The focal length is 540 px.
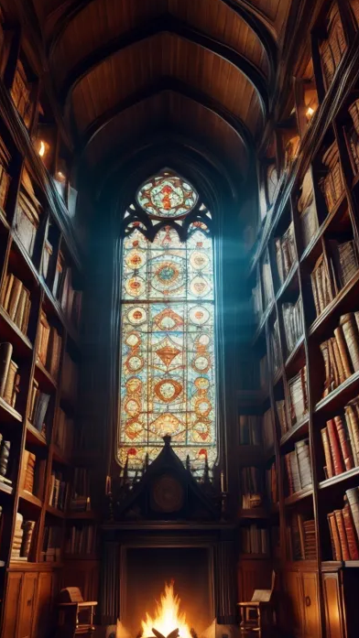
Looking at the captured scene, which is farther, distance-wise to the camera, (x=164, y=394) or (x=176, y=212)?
(x=176, y=212)

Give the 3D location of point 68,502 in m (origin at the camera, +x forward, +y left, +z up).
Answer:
(5.50, 1.15, -1.90)

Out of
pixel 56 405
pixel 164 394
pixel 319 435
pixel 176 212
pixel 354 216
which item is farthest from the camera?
pixel 176 212

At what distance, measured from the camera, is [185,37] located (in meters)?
6.48

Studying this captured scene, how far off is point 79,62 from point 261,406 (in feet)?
14.3

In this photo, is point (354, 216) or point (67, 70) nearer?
point (354, 216)

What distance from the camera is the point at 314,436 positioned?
3962mm

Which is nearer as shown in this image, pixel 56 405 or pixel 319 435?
pixel 319 435

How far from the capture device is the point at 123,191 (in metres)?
7.43

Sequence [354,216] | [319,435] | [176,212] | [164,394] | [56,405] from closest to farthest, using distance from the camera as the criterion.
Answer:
1. [354,216]
2. [319,435]
3. [56,405]
4. [164,394]
5. [176,212]

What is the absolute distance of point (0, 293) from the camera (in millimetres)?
3760

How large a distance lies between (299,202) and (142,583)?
393 cm

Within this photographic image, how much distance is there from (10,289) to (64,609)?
2.74 metres

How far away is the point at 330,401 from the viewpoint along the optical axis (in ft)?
12.3

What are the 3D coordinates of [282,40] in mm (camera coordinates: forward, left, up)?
(5339, -995, 2692)

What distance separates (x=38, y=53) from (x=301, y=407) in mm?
3985

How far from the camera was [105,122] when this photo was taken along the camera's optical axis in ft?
22.6

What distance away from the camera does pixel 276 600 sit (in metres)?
4.62

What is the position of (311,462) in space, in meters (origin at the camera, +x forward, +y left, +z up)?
(3.94, -0.97, -1.05)

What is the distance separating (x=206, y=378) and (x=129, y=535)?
78.2 inches

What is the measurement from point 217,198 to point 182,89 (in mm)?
1459

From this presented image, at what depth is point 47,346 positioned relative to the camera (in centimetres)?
519

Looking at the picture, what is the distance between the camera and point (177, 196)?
761 cm
